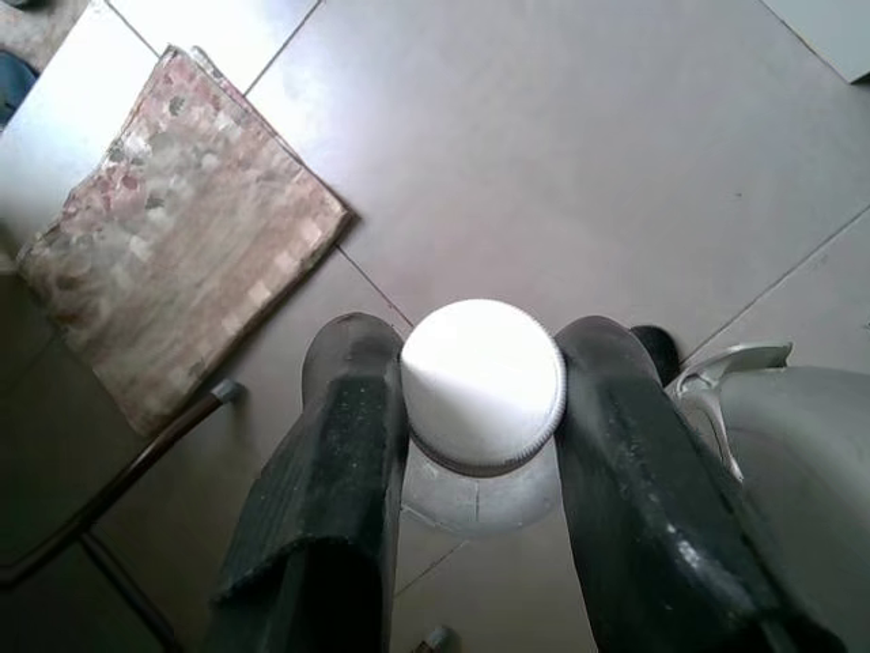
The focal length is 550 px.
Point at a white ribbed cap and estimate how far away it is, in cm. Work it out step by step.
Position in the image: (481, 366)
Opposite edges: (470, 300), (499, 473)
Apparent size = sqrt((499 - 470)**2 + (473 - 300)**2) = 175 px
Real size ~ 2.8 cm
Distance = focal length * real size / apparent size = 550 * 2.8 / 175 = 8.8 cm
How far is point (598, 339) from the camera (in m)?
0.091
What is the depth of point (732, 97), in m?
0.580
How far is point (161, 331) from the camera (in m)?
0.728
